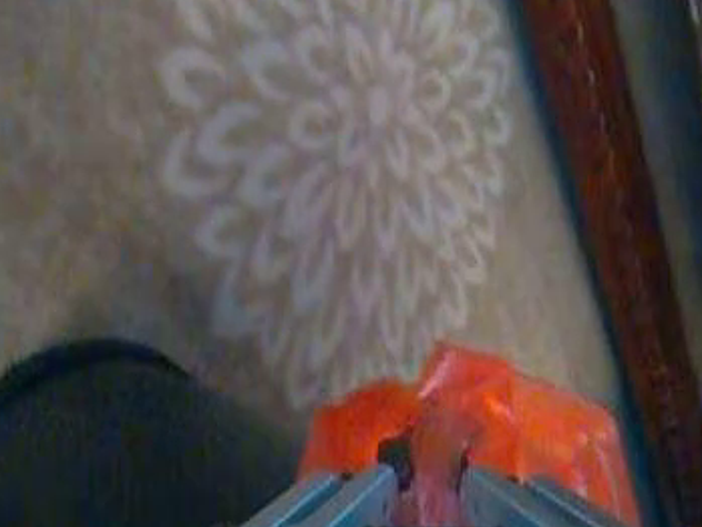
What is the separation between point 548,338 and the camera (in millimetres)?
856

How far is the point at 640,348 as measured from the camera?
831mm

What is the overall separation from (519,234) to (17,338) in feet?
1.85

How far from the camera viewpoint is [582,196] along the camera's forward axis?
29.49 inches

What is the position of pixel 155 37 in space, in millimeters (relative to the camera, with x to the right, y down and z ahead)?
(-141, -123, 479)

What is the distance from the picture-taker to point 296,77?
1.855ft

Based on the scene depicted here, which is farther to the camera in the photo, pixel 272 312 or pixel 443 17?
pixel 443 17

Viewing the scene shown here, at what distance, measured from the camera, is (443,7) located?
2.230ft

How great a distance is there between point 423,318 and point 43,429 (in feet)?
1.32

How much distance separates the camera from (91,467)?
1.142 ft

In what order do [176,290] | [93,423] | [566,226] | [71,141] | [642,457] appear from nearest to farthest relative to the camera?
[93,423]
[71,141]
[176,290]
[566,226]
[642,457]

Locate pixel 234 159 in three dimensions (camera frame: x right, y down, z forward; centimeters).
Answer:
(-9.3, -6.3, 53.1)

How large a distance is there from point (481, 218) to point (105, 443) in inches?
19.41

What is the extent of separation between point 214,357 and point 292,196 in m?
0.12

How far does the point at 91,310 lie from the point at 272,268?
0.502ft

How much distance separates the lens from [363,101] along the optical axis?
0.62 meters

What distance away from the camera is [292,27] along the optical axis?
0.56m

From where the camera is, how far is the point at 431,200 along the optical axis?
0.69 metres

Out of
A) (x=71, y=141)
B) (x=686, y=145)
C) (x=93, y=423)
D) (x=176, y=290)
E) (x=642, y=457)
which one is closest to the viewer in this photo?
(x=93, y=423)

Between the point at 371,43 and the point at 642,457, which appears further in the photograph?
the point at 642,457

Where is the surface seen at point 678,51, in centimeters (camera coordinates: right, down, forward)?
(30.1, -14.6, 57.9)

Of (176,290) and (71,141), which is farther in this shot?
(176,290)

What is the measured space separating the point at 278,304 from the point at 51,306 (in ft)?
0.61
